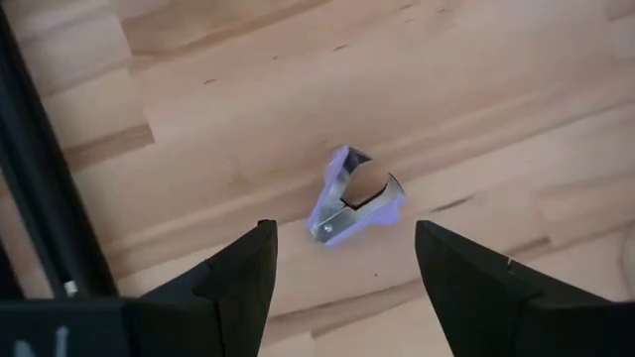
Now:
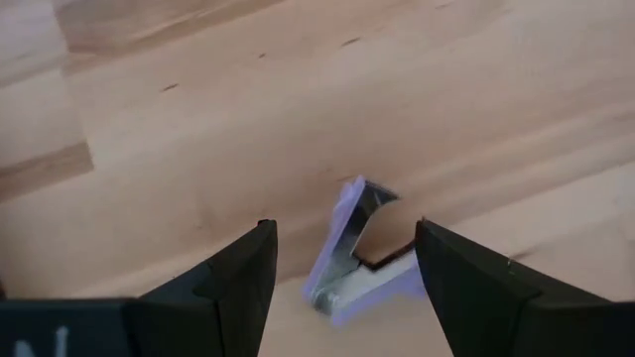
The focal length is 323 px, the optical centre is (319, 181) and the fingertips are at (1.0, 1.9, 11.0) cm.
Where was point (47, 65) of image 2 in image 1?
[115, 66]
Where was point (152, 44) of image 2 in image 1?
[195, 49]
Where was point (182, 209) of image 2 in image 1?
[218, 171]
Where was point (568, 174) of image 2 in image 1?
[495, 143]
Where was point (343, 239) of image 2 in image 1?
[333, 190]
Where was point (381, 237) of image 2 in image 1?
[360, 186]
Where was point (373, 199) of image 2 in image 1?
[354, 161]
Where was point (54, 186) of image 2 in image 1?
[126, 155]
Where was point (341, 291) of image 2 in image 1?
[333, 225]
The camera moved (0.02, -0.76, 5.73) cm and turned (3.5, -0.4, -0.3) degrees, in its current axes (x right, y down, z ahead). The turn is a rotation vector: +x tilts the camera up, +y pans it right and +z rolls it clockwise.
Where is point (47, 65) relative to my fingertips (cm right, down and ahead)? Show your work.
Same point in image 1: (115, 66)
Lens distortion: small
With the camera's turn undone = (115, 66) rotated by (-3.5, 0.4, 0.3) degrees = (123, 87)
Parallax in x = 123 − 47 = 76 px
Pixels from centre = 123 − 319 = -196 px
Depth = (focal length × move right − pixels from centre × move ahead) ÷ parallax = (323 × 0.02 − (-196) × 5.73) ÷ 76 = (6.46 − (-1123.08)) ÷ 76 = 1129.54 ÷ 76 = 14.9 cm
Right of the camera ≈ -12.8 cm
Down from the camera ≈ -5.4 cm
From the fingertips = (right, down, depth) − fingertips = (-12.8, -5.4, 14.9) − (1.0, 1.9, 11.0) = (-13.8, -7.3, 3.9) cm
Between the fingers? no
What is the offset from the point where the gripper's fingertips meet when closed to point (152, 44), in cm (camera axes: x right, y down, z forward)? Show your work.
Same point in image 1: (195, 49)
Lens distortion: small
With the camera's turn undone = (195, 49) rotated by (-3.5, 0.4, 0.3) degrees = (201, 71)
Parallax in x = 201 − 152 = 49 px
Pixels from centre = 201 − 319 = -118 px
Depth = (focal length × move right − pixels from centre × move ahead) ÷ parallax = (323 × 0.02 − (-118) × 5.73) ÷ 49 = (6.46 − (-676.14)) ÷ 49 = 682.6 ÷ 49 = 13.9 cm
Right of the camera ≈ -7.3 cm
Down from the camera ≈ -6.0 cm
From the fingertips = (right, down, depth) − fingertips = (-7.3, -6.0, 13.9) − (1.0, 1.9, 11.0) = (-8.3, -7.9, 2.9) cm
Between the fingers? no
